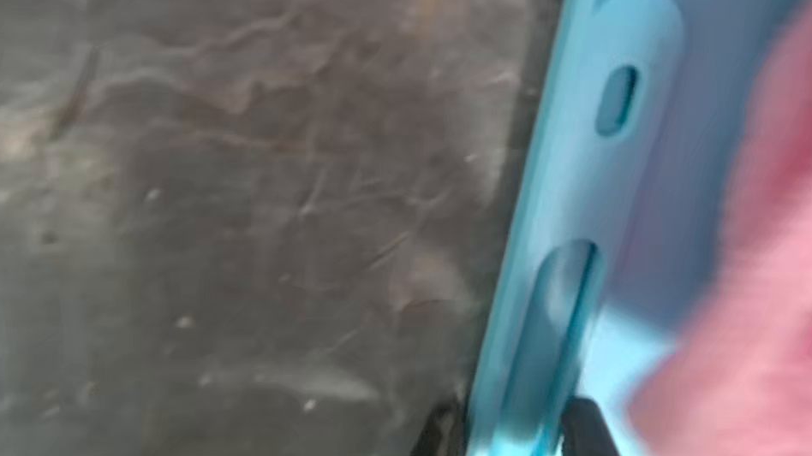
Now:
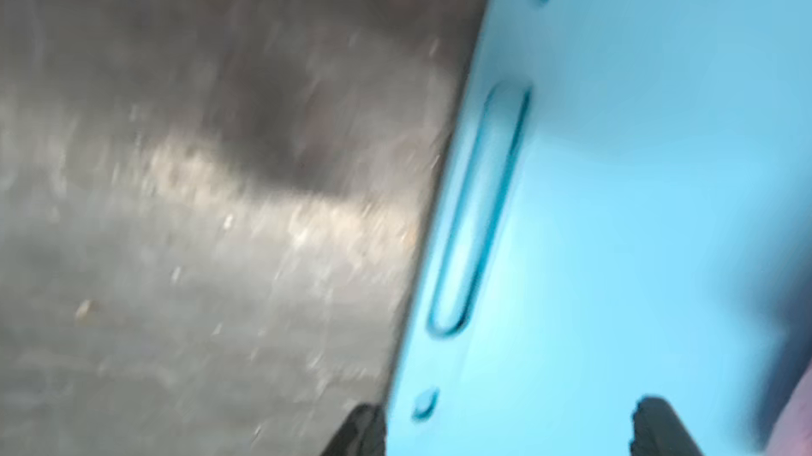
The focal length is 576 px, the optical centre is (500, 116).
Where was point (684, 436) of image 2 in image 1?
on the gripper
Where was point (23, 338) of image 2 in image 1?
out of view
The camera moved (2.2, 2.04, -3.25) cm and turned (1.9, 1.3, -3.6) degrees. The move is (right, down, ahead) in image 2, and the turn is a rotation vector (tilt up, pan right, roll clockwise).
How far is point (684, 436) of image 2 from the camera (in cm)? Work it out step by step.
In image 1: it moves with the camera, so can't triangulate
Depth: about 8.3 cm
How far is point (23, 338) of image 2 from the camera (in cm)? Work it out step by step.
In image 1: out of view, so can't triangulate
Depth: about 11.0 cm
